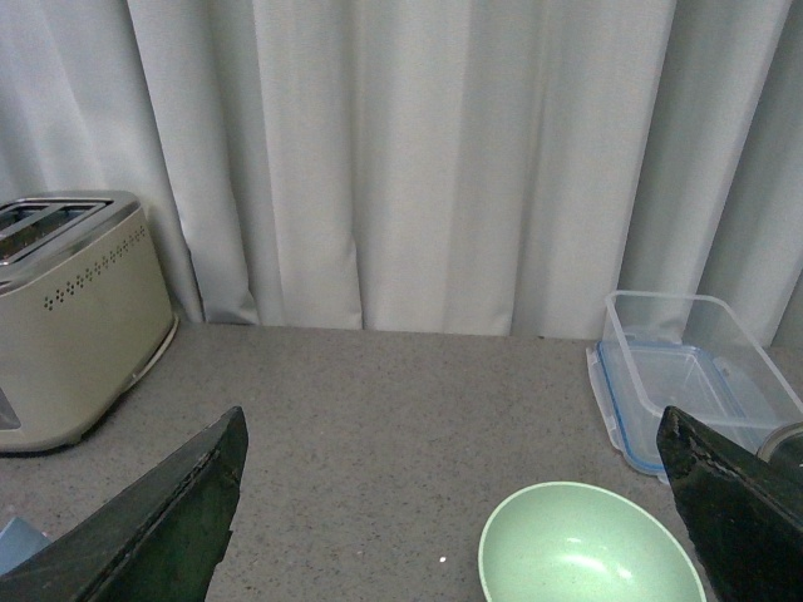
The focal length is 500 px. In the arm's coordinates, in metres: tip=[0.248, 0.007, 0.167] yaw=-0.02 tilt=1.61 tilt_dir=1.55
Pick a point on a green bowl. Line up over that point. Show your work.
Green bowl: at (584, 553)
Going straight down, the gripper lands: below the picture
Gap right in the picture ~ 0.118 m
Gap up in the picture ~ 0.161 m
Picture right, in the arm's axes = (cos(yaw), sin(yaw)) = (cos(-0.02), sin(-0.02)) = (1.000, -0.020)
Picture up, in the arm's axes = (-sin(yaw), cos(yaw)) = (0.020, 1.000)
Move = gap right * picture right + gap up * picture up = 0.118 * (1.000, -0.020) + 0.161 * (0.020, 1.000) = (0.121, 0.159) m
New position = tip + move = (0.248, 0.007) + (0.121, 0.159) = (0.369, 0.166) m
Distance to move = sqrt(0.121**2 + 0.159**2) = 0.200 m
Lined up before the move (within 0.02 m)? 0.200 >= 0.02, so no
